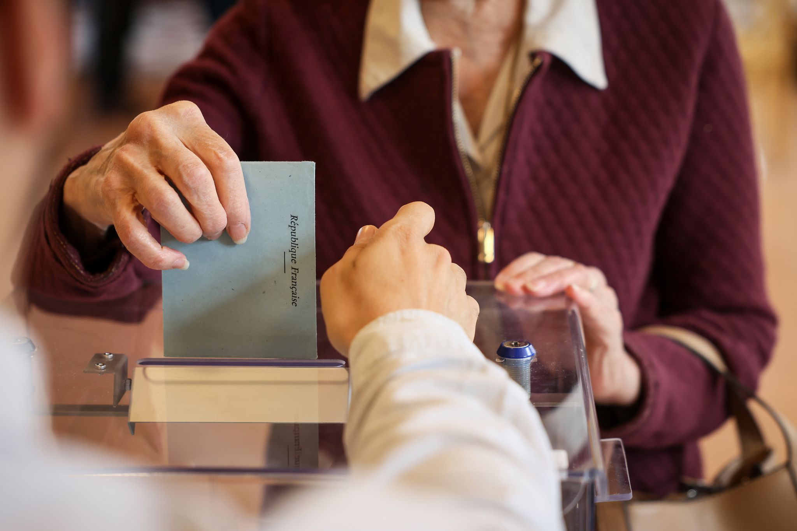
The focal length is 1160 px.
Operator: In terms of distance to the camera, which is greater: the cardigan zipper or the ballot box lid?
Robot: cardigan zipper
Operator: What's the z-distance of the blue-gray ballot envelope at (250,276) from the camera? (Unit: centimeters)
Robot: 66.4
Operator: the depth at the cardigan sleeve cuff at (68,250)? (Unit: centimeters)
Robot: 76.6
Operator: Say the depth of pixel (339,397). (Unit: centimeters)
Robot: 65.8
